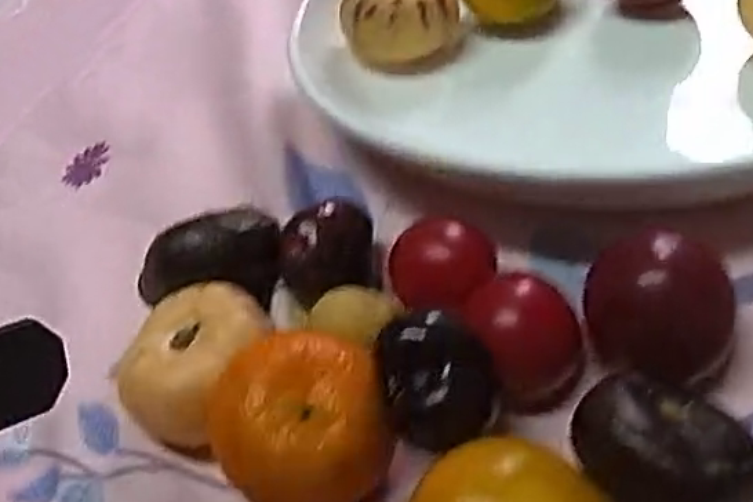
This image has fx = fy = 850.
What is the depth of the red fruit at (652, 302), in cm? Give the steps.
Physical size ~ 3.7 cm
Edges: (585, 286), (733, 322)
Size in pixels = sqrt((733 - 585)**2 + (322 - 286)**2) = 152 px
Depth = focal length * physical size / size in pixels = 850 * 3.7 / 152 = 20.7 cm
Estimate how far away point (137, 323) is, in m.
0.262
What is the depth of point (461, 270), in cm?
22.2
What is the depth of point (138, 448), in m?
0.228
